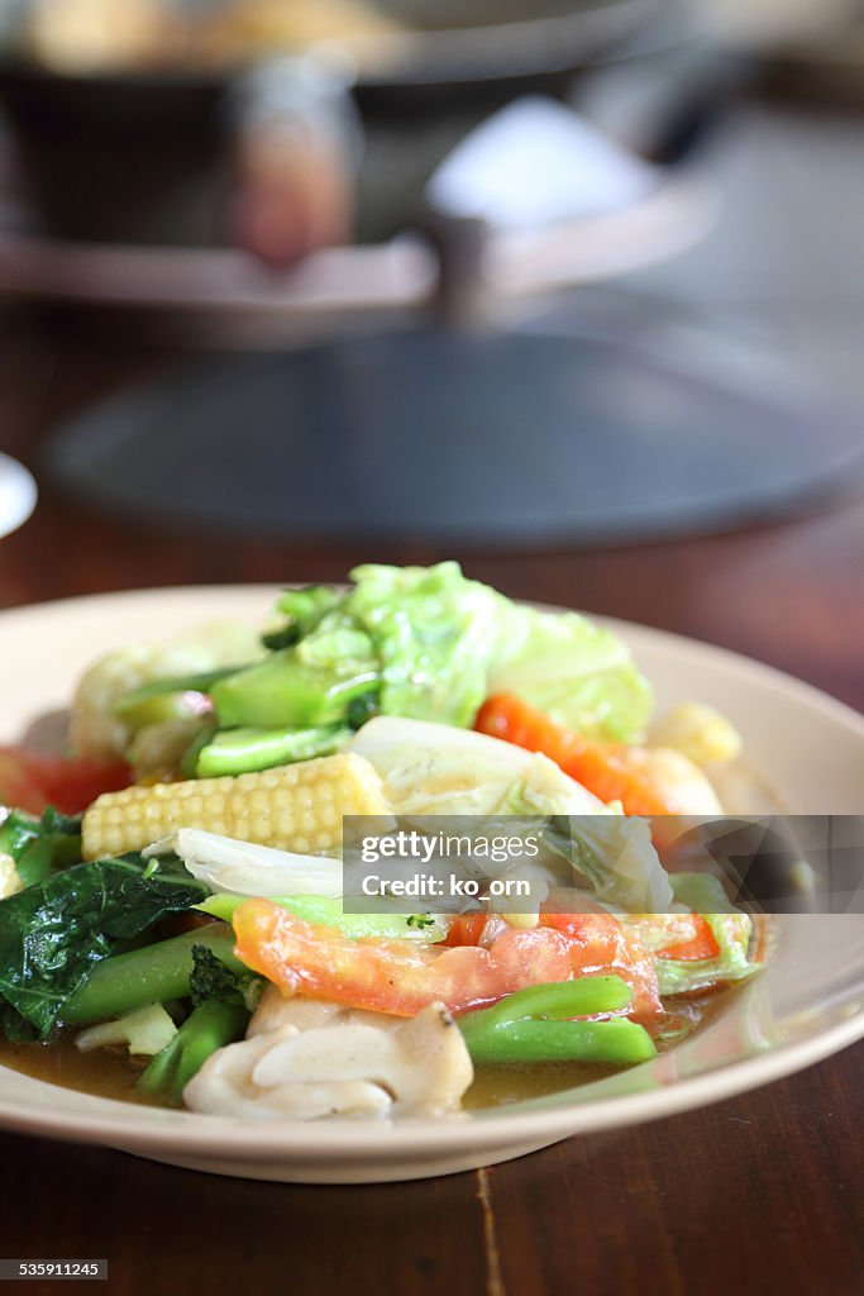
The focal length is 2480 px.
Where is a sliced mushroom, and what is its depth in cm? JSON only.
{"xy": [334, 1066], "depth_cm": 44.6}
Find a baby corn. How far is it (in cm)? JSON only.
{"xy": [242, 806], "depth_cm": 51.2}
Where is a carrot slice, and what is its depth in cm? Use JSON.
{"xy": [573, 756], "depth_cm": 55.8}
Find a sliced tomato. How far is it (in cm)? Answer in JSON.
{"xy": [432, 966], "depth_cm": 47.5}
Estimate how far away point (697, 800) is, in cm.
55.6
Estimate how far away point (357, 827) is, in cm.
50.7
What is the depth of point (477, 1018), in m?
0.47
